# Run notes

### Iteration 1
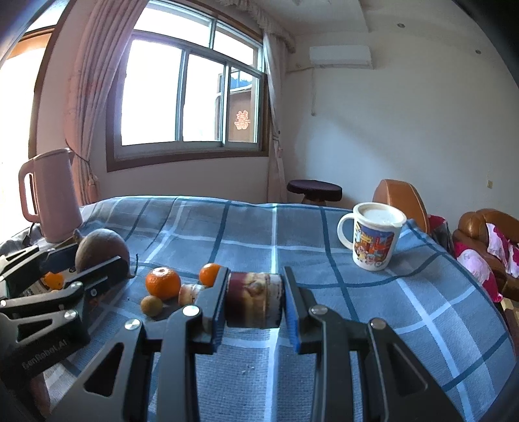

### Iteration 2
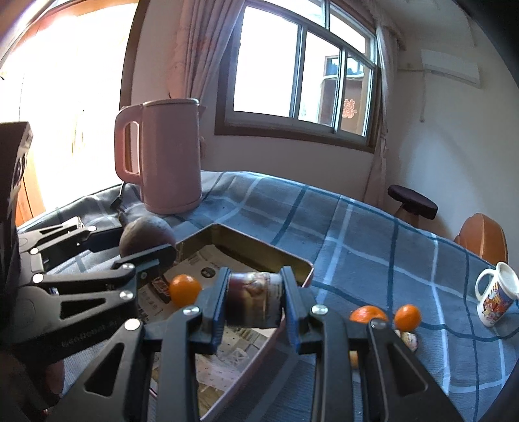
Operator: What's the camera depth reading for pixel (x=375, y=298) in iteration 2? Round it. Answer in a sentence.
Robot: Measured from the camera, pixel (x=375, y=298) in iteration 2 is 0.22 m away.
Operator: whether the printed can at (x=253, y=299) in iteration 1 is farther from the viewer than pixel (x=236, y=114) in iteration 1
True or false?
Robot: False
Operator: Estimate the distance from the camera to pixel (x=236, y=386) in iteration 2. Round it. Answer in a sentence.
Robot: The camera sees pixel (x=236, y=386) in iteration 2 at a depth of 0.10 m.
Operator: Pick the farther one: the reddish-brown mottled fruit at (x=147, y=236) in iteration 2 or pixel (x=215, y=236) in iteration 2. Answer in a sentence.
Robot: Of the reddish-brown mottled fruit at (x=147, y=236) in iteration 2 and pixel (x=215, y=236) in iteration 2, the camera is farther from pixel (x=215, y=236) in iteration 2.
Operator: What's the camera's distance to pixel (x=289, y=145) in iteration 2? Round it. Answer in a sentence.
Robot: Seen from the camera, pixel (x=289, y=145) in iteration 2 lies at a depth of 1.37 m.
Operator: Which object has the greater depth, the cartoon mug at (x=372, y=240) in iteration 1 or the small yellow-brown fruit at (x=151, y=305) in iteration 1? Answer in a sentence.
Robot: Between the cartoon mug at (x=372, y=240) in iteration 1 and the small yellow-brown fruit at (x=151, y=305) in iteration 1, the one lying at greater depth is the cartoon mug.
